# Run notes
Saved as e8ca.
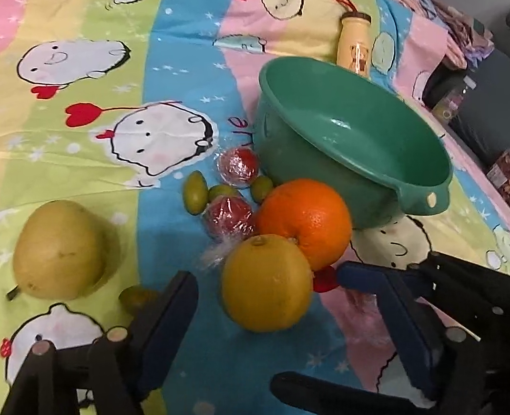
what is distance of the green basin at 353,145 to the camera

34.5 centimeters

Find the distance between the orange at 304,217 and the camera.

17.6 centimeters

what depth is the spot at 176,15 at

41.1 centimeters

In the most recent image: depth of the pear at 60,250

11.9 centimeters

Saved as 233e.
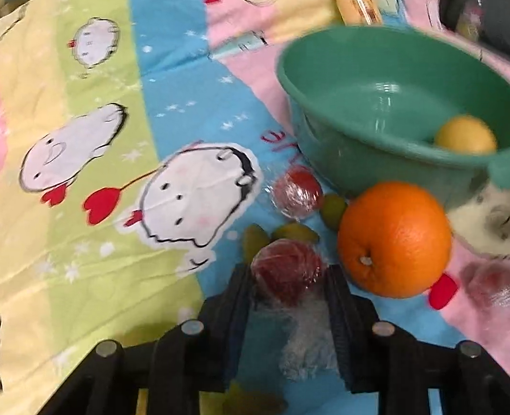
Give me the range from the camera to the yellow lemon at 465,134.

16.8 centimeters

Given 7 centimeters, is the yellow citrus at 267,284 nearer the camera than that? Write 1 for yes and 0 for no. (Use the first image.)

0

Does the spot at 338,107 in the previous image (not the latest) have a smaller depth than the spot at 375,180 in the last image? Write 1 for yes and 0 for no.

0

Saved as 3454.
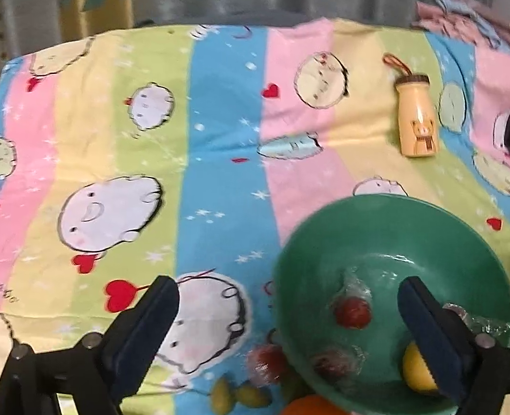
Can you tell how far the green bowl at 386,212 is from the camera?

27.1 centimeters

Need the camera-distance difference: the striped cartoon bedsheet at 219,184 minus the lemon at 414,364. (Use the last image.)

22.9 centimeters

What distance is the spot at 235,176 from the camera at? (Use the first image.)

23.2 centimeters

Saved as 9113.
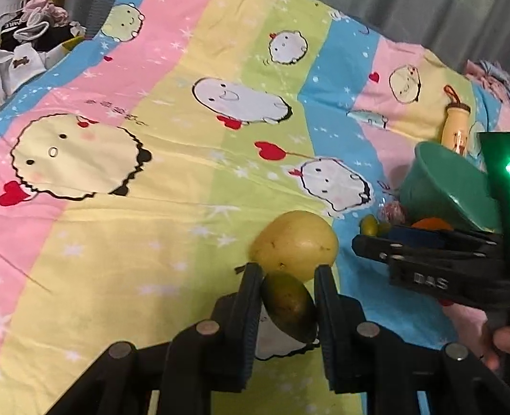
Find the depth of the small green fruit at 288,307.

10.7 centimeters

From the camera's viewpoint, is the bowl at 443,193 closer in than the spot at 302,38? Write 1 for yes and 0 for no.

1

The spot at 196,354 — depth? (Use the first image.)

15.0 centimeters

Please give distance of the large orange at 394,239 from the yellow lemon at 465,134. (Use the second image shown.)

12.1 centimeters

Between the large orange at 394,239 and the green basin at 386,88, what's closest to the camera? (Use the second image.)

the large orange

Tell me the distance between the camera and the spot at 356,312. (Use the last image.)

8.7 centimeters

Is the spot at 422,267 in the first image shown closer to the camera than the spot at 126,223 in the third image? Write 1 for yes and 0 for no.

1

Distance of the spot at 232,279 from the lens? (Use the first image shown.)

15.0 centimeters

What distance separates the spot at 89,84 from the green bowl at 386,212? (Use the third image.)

47.5 centimeters

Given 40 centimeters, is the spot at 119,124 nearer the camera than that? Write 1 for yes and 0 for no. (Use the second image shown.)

1

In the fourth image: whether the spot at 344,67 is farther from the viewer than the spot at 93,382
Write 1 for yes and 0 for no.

1

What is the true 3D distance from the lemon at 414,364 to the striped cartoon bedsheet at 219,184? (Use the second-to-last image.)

32.7 centimeters

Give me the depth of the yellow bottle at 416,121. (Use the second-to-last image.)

40.5 centimeters

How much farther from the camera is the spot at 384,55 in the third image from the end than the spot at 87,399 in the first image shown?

15.0 centimeters

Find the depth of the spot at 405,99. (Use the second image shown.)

26.7 centimeters

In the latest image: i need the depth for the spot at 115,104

33.0 centimeters

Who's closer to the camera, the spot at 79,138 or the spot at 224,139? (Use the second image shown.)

the spot at 224,139

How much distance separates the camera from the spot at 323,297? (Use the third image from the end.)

10.7 centimeters

